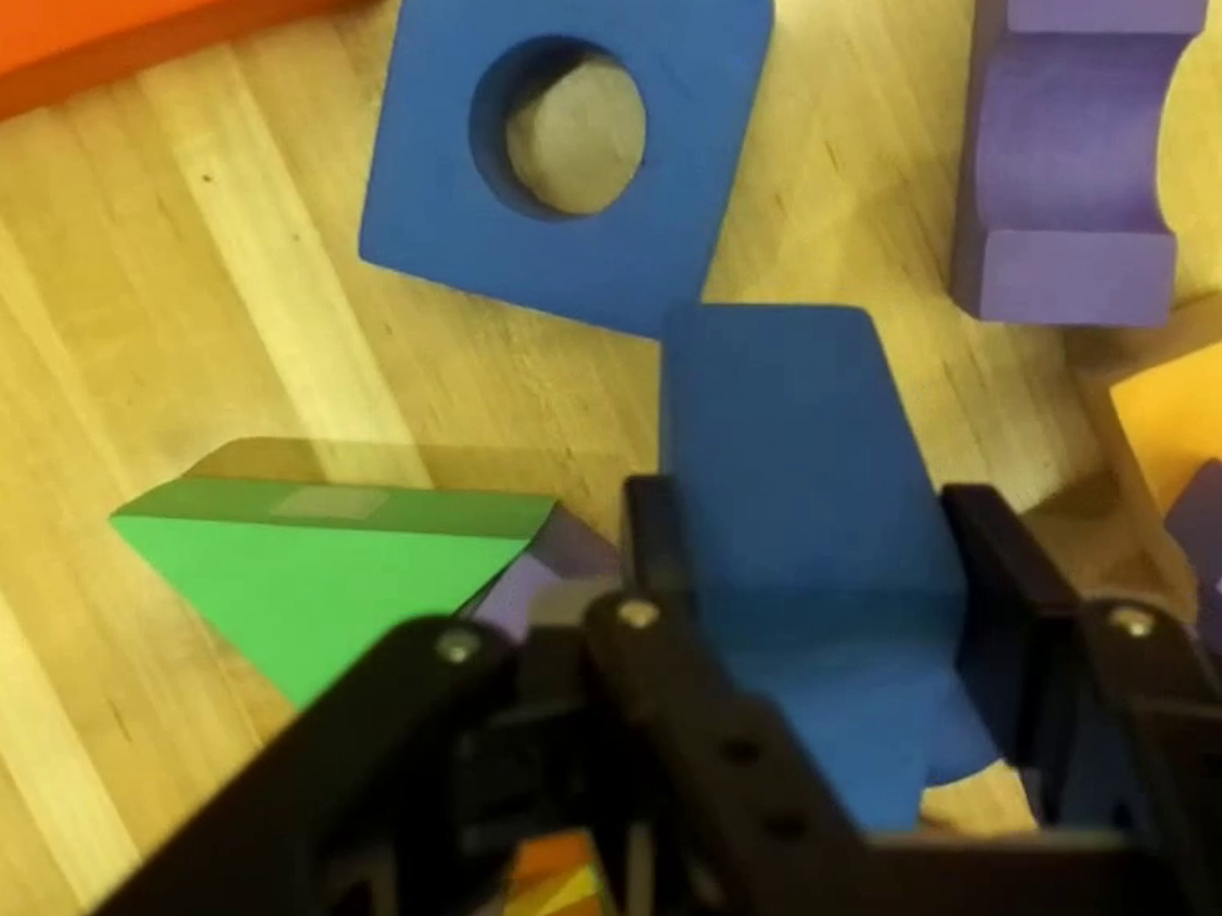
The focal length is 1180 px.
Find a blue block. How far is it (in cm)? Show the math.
Pixel: (520, 2)
Opposite edges: (386, 83), (735, 170)
Size in the image = √((735 - 386)² + (170 - 83)²) = 360 px
Physical size ≈ 7.5 cm
Depth = focal length · physical size / size in the image = 1180 · 7.5 / 360 = 24.6 cm
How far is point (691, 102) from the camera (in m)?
0.241
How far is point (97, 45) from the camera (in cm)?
26.4
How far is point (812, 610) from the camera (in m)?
0.150
